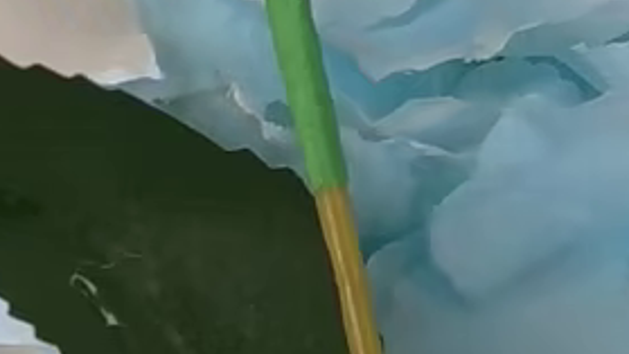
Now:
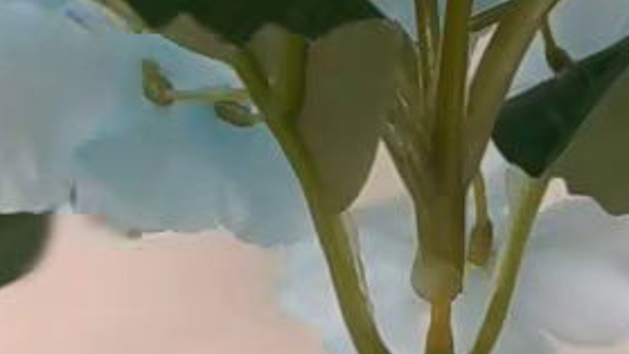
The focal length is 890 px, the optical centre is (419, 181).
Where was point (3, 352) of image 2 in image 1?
out of view
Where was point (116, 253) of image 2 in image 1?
out of view
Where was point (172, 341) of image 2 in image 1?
out of view
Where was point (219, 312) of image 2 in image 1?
out of view
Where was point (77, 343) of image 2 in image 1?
out of view
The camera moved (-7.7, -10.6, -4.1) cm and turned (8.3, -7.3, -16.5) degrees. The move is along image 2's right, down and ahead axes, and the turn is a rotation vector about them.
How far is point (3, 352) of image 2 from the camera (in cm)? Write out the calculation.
Match in image 1: out of view, so can't triangulate
Depth by eye ≈ 34.4 cm
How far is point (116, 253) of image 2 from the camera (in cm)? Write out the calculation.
Match in image 1: out of view, so can't triangulate
Depth by eye ≈ 30.3 cm
